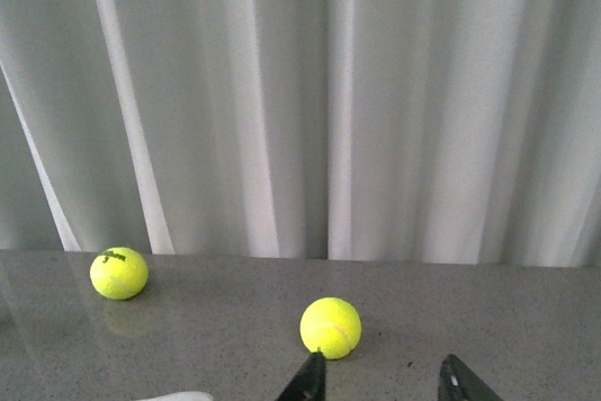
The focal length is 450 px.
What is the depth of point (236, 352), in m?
0.520
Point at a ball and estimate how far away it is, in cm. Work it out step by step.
Pixel: (330, 327)
Opposite edges: (330, 297), (330, 358)
Span in pixels = 358 - 297 = 61 px
Physical span ≈ 6.7 cm
Depth = focal length * physical span / span in pixels = 450 * 6.7 / 61 = 49.4 cm
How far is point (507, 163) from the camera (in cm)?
64.4
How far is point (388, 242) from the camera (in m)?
0.725
